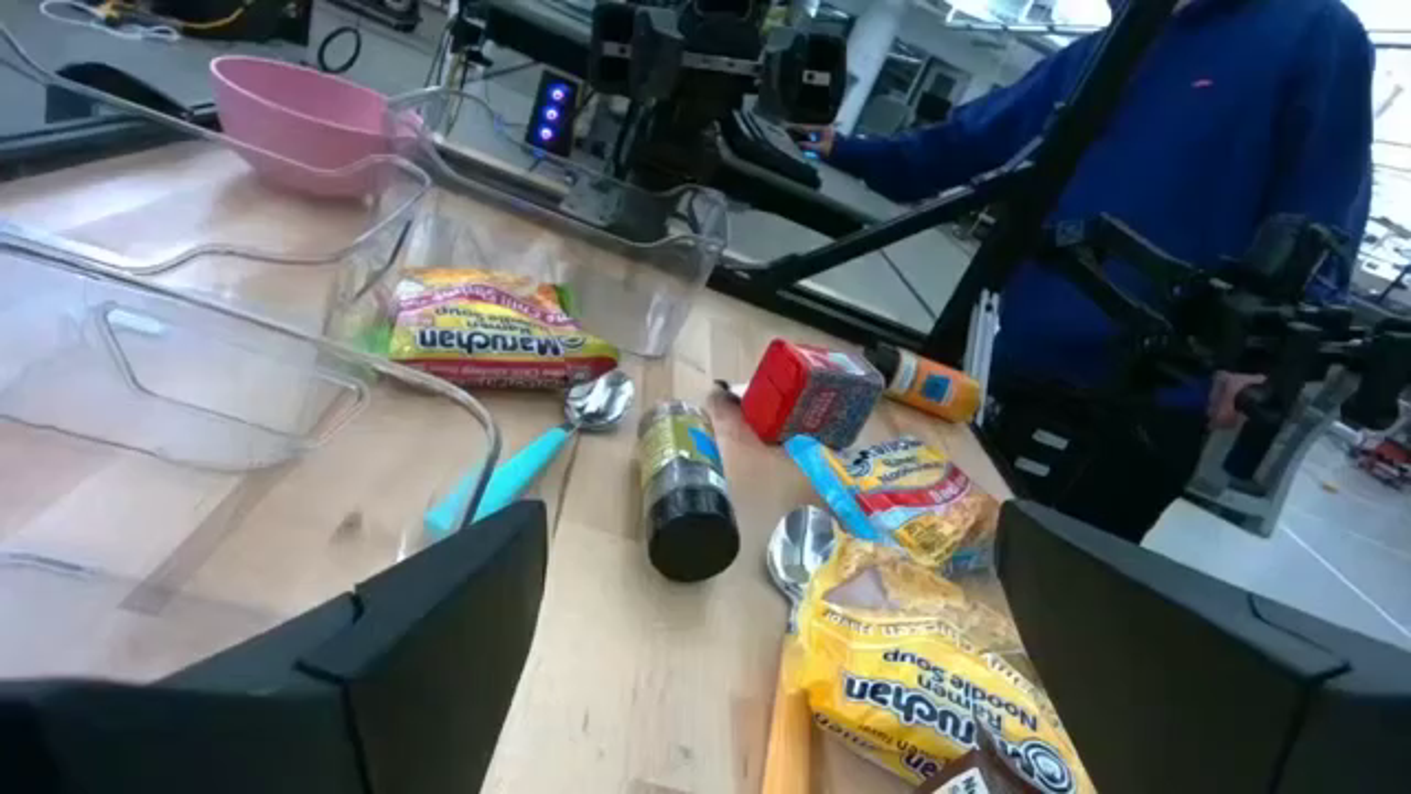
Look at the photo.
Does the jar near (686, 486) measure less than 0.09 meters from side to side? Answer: yes
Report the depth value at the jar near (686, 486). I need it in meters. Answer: It's roughly 0.344 meters from the lens.
